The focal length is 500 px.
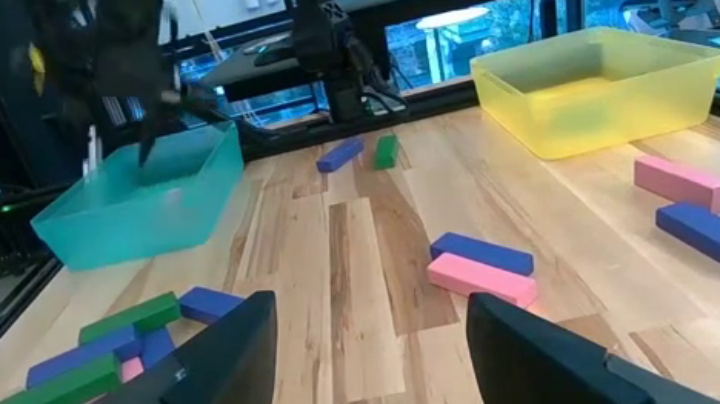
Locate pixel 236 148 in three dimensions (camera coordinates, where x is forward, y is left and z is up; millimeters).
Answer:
(693, 173, 74)

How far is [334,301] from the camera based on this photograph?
380mm

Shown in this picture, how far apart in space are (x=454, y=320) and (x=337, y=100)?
1.548 ft

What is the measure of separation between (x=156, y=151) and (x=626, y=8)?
374.8cm

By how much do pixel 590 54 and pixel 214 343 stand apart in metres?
0.761

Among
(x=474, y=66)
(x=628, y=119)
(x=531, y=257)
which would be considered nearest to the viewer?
(x=531, y=257)

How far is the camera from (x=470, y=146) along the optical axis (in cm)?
60.1

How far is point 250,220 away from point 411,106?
0.320 meters

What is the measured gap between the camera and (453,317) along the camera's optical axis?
13.21 inches

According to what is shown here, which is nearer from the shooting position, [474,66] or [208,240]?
[208,240]

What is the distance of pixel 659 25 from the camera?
131.77 inches

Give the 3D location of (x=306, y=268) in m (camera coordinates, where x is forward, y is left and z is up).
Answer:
(0.435, 0.047, -0.058)

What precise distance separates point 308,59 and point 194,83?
235mm

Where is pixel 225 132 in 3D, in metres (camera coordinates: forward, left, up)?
(0.653, 0.177, 0.090)

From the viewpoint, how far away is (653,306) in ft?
1.004

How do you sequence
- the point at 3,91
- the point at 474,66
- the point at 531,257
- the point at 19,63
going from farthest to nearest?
the point at 3,91 > the point at 474,66 > the point at 19,63 > the point at 531,257

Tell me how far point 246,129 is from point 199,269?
318mm

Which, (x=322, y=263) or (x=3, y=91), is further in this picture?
(x=3, y=91)

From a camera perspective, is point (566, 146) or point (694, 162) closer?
point (694, 162)

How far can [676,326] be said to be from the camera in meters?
0.287

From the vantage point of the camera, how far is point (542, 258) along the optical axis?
0.373 m

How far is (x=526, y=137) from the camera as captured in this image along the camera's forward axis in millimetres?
551

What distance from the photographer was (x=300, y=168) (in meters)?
0.670
